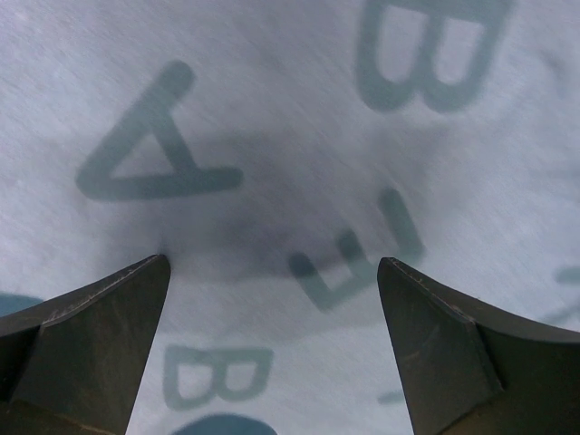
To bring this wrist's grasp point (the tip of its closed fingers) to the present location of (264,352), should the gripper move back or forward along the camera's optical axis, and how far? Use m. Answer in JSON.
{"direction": "forward", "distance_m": 0.030}

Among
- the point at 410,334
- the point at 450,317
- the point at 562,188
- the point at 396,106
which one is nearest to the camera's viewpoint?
the point at 450,317

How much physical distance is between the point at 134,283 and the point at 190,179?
4.3cm

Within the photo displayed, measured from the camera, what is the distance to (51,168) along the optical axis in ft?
0.417

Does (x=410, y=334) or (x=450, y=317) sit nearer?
(x=450, y=317)

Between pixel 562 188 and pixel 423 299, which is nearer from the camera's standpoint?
pixel 423 299

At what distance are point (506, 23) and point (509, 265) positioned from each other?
11.0 cm

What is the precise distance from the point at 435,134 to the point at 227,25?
8.7 cm

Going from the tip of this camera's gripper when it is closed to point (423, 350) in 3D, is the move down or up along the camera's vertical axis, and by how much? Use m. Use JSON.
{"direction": "down", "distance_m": 0.020}

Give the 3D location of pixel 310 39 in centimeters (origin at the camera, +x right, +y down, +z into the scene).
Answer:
(0.8, -6.2, 12.0)

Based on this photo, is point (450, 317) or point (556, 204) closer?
point (450, 317)

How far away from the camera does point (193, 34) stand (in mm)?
115

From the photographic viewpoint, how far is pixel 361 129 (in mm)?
135

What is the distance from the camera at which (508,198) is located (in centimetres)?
15.8

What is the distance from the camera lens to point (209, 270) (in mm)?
154

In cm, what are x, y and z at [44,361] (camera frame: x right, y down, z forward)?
(-5.1, 2.9, 7.4)

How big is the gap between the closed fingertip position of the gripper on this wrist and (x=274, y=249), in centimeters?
0.7

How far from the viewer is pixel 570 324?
7.98 inches

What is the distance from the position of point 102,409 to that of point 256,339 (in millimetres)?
86

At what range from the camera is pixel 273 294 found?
0.164 m

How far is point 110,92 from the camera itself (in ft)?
0.390

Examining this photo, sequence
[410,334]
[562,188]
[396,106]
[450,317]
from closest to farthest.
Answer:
[450,317] → [410,334] → [396,106] → [562,188]

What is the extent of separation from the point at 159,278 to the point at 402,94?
11.7cm

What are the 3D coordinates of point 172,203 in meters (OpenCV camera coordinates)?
(-0.045, -0.008, 0.139)

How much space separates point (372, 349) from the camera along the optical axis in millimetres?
189

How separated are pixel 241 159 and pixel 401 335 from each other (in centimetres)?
8.6

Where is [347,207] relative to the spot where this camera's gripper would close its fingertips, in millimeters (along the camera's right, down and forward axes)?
(31, -23, 0)
